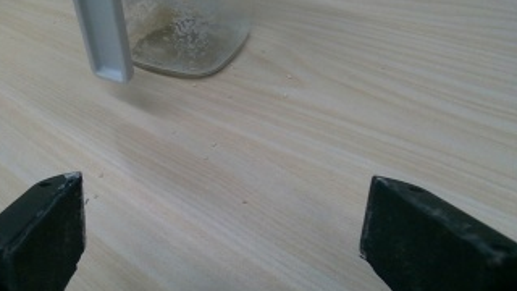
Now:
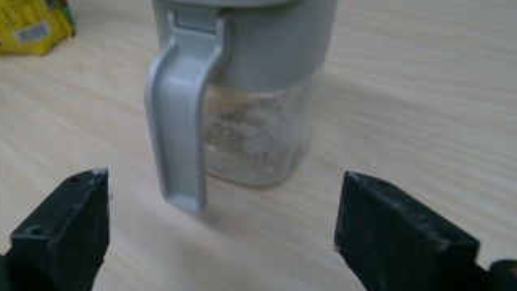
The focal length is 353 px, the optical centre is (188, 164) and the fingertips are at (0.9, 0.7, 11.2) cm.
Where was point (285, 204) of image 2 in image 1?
[217, 91]
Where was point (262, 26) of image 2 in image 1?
out of view
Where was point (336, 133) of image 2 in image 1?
[273, 36]
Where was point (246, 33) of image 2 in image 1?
out of view
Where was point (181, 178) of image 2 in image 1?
[107, 54]
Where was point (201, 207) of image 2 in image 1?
[127, 79]
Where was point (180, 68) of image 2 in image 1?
out of view
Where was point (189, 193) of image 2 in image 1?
[115, 66]
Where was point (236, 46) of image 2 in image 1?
out of view
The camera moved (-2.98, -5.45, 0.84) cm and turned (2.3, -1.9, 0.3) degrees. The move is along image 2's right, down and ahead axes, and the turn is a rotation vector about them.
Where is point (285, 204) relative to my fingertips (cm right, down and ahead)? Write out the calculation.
Match in image 1: (217, 91)
Lens distortion: small
Without the rotation = (217, 91) rotated by (-2.3, 1.9, -0.3) degrees = (228, 105)
Parallax in y = 105 - 204 = -99 px
Pixels from centre = 105 - 164 = -59 px
Depth = (focal length * move down - pixels from centre * move ahead) / parallax = (353 * (-5.45) - (-59) * 0.84) / (-99) = (-1923.85 - (-49.56)) / (-99) = -1874.29 / (-99) = 18.9 cm
Right of the camera = (x - centre x) * depth / focal length = (285 - 188) * 18.9 / 353 = 5.2 cm
Down from the camera = (y - centre y) * depth / focal length = (204 - 164) * 18.9 / 353 = 2.1 cm
From the fingertips = (right, down, depth) - fingertips = (5.2, 2.1, 18.9) - (0.9, 0.7, 11.2) = (4.3, 1.4, 7.7) cm
Between the fingers? no
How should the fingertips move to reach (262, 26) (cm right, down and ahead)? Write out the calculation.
Match in image 1: out of view, so can't triangulate
Depth by eye: about 12.7 cm
Right of the camera = (x - centre x) * depth / focal length = (262 - 188) * 12.7 / 353 = 2.7 cm
Down from the camera = (y - centre y) * depth / focal length = (26 - 164) * 12.7 / 353 = -5.0 cm
From the fingertips = (right, down, depth) - fingertips = (2.7, -5.0, 12.7) - (0.9, 0.7, 11.2) = (1.8, -5.7, 1.5) cm
Between the fingers? no
